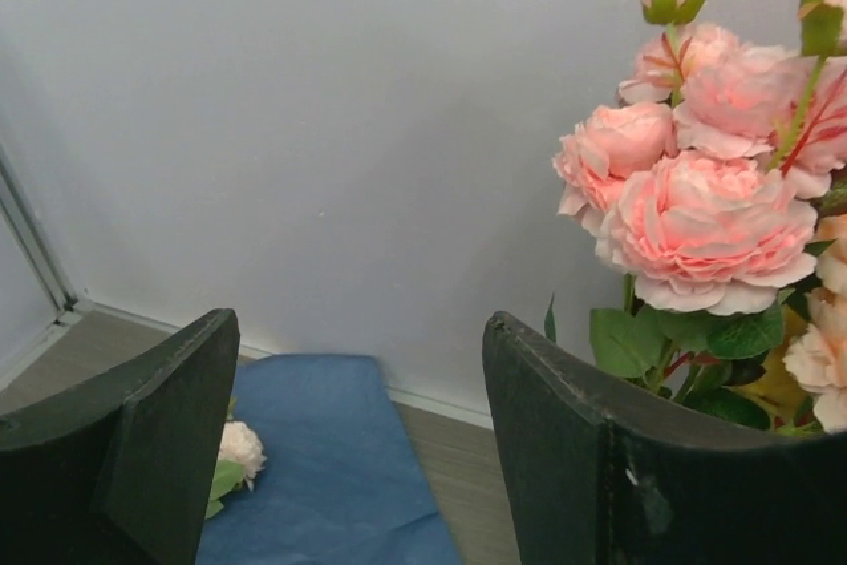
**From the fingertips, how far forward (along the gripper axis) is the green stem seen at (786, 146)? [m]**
Looks like 0.10 metres.

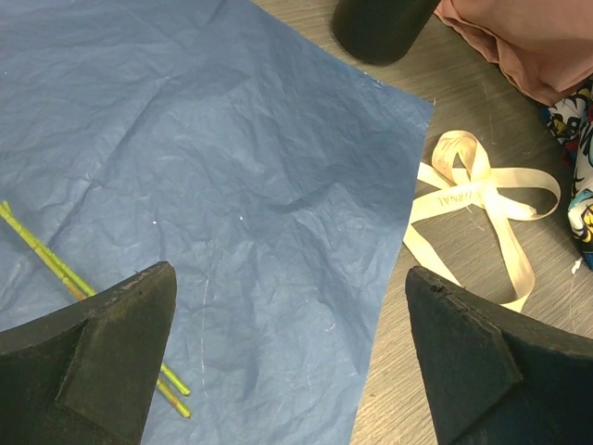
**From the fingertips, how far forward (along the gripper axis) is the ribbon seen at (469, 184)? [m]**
Looks like 0.21 metres.

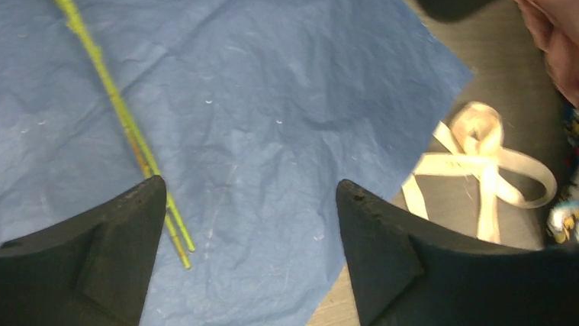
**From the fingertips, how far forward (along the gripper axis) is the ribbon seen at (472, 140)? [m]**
Looks like 0.18 metres.

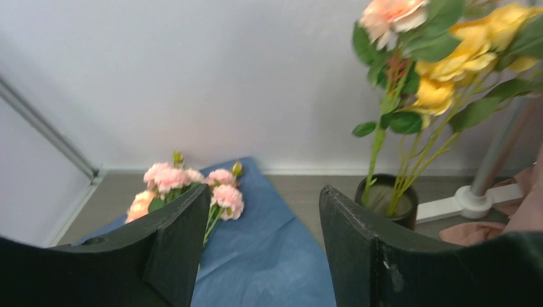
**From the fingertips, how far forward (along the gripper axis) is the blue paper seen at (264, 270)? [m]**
Looks like 0.09 metres.

